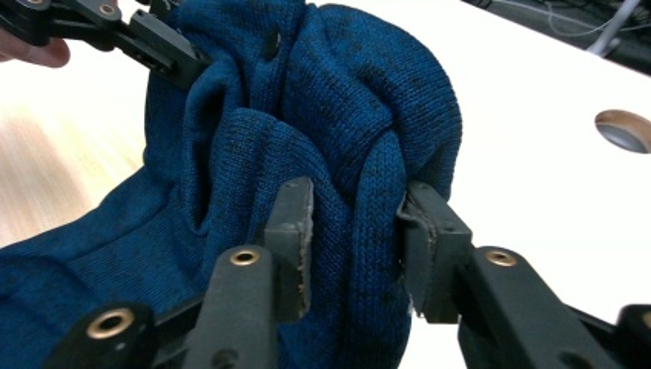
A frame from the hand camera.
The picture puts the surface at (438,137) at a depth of 9.4 centimeters.
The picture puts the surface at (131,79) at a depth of 32.4 centimeters.
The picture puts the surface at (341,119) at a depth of 9.3 centimeters.
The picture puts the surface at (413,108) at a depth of 9.0 centimeters.
